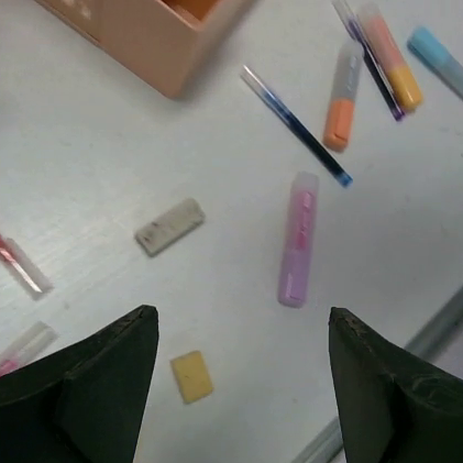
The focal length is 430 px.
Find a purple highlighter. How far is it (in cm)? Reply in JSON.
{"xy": [296, 239], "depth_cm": 37.1}
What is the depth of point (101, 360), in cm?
9.8
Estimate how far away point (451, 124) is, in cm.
47.8
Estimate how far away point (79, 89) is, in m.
0.333
